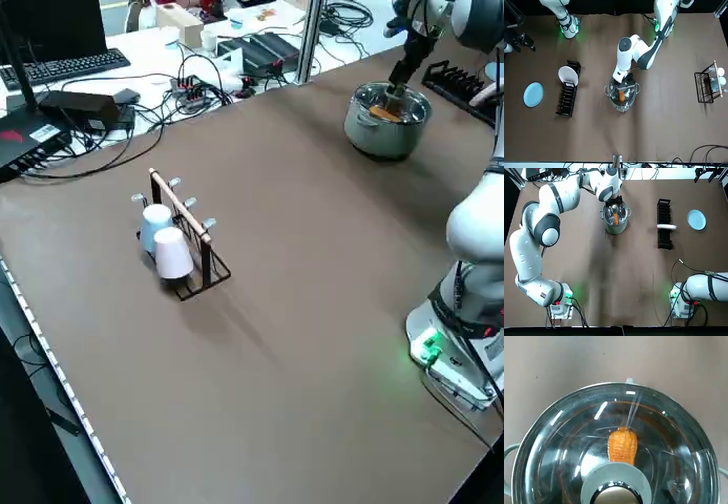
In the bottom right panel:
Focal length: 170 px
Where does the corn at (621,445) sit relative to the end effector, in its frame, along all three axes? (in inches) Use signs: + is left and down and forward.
-0.3, -1.3, 2.6
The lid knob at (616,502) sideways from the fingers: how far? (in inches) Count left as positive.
-0.2
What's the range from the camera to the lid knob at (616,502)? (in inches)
4.7
